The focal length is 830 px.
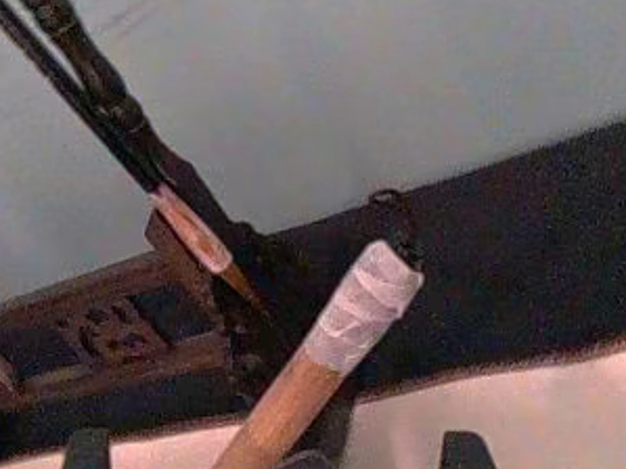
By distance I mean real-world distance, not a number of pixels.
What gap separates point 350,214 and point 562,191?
5.07 inches

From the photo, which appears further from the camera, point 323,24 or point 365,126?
point 365,126

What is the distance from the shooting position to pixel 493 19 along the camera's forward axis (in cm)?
40.5

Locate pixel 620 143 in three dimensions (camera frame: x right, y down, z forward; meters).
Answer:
(0.146, -0.044, 0.405)

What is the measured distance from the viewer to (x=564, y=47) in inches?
16.06

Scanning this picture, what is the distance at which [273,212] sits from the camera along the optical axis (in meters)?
0.511

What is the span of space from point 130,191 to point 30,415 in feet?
0.497

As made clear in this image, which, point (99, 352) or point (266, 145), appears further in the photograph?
point (266, 145)

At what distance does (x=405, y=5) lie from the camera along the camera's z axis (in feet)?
1.339

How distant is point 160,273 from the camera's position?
31.8cm

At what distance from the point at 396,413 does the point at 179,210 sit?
0.129m

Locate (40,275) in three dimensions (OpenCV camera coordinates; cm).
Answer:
(-20.1, 3.0, 59.7)

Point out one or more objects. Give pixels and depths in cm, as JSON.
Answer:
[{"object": "tan handle", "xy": [283, 411], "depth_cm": 20.7}]

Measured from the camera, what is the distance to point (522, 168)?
43.1 centimetres

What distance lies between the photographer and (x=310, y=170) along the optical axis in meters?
0.485

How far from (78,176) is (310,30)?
0.194 metres

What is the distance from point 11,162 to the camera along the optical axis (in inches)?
20.89

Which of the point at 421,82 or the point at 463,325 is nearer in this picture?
the point at 463,325
